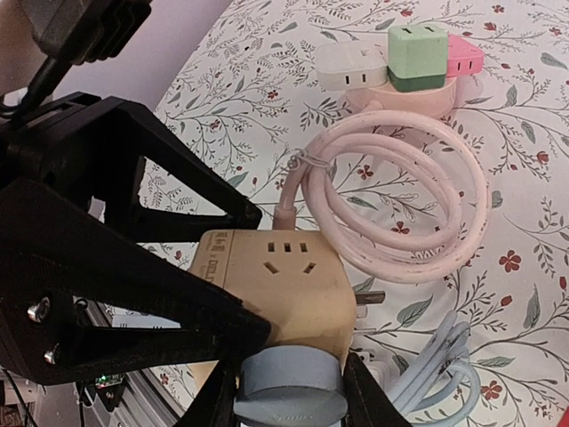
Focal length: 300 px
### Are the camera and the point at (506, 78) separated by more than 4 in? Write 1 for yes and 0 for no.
1

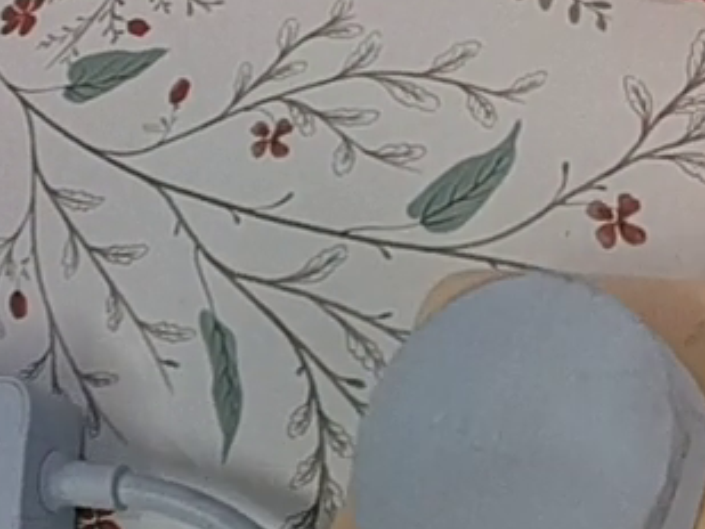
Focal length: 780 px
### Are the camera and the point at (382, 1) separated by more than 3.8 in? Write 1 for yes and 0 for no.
1

